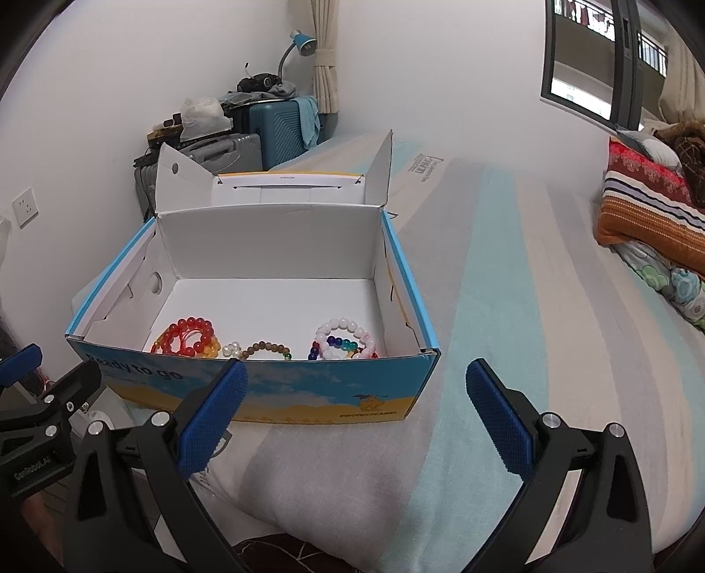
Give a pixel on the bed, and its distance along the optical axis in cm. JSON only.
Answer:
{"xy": [507, 309], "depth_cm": 38.7}

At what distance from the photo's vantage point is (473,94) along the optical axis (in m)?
0.894

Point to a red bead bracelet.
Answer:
[190,337]

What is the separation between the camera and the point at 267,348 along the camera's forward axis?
0.976ft

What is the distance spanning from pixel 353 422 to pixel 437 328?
0.565ft

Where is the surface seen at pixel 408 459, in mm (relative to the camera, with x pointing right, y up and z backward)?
(46, -162, -217)

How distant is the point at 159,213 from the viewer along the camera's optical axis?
0.998 ft

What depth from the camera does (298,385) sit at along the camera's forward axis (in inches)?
7.25

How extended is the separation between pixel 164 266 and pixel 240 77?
3.553 ft

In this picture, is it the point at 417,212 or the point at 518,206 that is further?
the point at 518,206

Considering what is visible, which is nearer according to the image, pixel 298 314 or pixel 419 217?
pixel 298 314

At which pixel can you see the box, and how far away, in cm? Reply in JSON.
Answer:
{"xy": [309, 397], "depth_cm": 19.8}

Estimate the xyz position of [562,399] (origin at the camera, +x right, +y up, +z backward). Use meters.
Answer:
(0.259, -0.143, -0.255)

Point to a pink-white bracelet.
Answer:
[346,337]

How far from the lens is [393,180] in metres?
0.838

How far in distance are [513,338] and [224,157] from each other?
0.935 metres

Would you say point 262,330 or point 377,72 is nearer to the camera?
point 262,330

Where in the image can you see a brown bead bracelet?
[267,347]

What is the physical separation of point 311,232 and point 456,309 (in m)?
0.233

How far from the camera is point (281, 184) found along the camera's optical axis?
1.766 feet

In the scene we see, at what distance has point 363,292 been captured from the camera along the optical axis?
39.0 cm

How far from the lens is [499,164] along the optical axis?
3.375 feet
